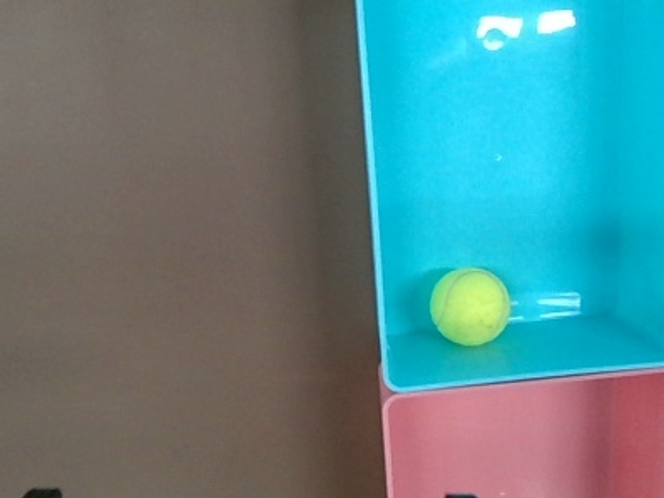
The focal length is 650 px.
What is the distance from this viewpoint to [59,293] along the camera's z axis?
565 mm

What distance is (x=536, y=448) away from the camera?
62.5cm

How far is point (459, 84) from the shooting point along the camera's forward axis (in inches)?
21.87

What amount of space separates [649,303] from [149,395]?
445mm

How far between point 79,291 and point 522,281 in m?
0.40

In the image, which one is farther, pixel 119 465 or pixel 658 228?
pixel 119 465

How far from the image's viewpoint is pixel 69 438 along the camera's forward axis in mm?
592

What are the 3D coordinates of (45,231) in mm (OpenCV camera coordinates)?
(-250, -15, 554)

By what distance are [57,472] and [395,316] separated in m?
0.35

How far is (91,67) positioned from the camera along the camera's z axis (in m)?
0.53

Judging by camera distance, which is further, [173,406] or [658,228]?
[173,406]

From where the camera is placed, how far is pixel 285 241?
1.870ft

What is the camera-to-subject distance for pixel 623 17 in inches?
21.75

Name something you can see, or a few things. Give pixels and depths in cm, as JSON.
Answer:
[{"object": "blue bin", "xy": [549, 121], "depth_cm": 56.7}]

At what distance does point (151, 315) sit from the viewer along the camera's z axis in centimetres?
57.5

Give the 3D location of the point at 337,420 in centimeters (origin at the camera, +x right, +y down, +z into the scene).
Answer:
(0.4, 16.2, 60.6)

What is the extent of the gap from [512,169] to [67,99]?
38.4 centimetres

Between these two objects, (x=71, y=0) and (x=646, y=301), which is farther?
(x=646, y=301)
